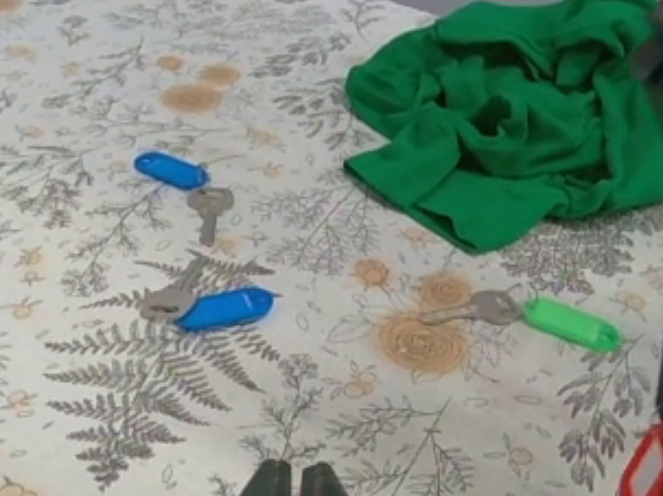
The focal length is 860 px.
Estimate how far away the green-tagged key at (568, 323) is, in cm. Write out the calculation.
Actual size: about 5.0 cm
Edges: (524, 306), (622, 344)
Size in the image = sqrt((622 - 524)^2 + (344 - 306)^2) = 105 px
Depth = focal length * actual size / size in the image = 860 * 5.0 / 105 = 41.0 cm
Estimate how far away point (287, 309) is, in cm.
41.2
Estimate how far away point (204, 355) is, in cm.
38.5
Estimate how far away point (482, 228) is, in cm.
46.3
